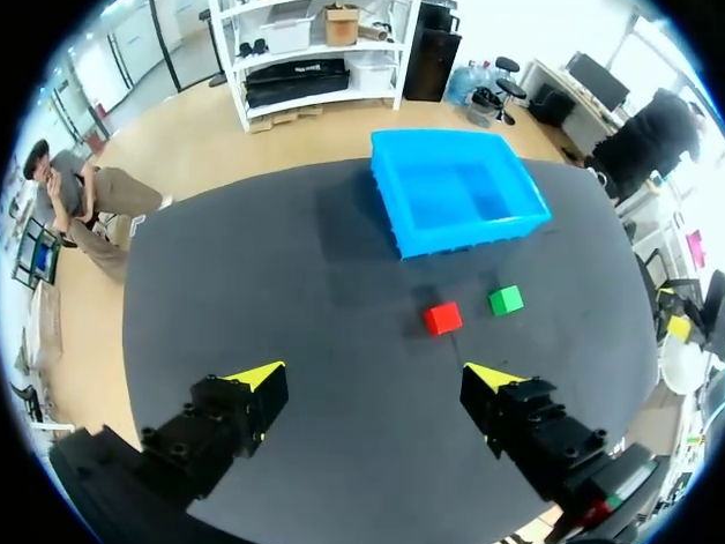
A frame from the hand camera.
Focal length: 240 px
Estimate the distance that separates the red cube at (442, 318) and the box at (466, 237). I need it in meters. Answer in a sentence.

The direct distance between the red cube at (442, 318) and the box at (466, 237) works out to 0.102 m.

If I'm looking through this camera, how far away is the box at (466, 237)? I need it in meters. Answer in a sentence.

The box at (466, 237) lies at roughly 0.269 m from the camera.

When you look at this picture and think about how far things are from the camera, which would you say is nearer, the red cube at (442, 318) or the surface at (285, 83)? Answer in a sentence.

Looking at the red cube at (442, 318) and the surface at (285, 83), what sits nearer the lens is the red cube at (442, 318).

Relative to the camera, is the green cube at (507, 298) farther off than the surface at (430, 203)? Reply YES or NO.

NO.

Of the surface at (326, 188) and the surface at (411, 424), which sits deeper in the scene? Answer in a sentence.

Comparing how far the surface at (326, 188) and the surface at (411, 424) are from the camera, the farther is the surface at (326, 188).

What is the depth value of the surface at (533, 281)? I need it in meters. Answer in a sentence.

The surface at (533, 281) has a depth from the camera of 0.298 m.

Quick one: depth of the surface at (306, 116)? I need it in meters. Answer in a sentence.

The distance between the lens and the surface at (306, 116) is 1.430 m.

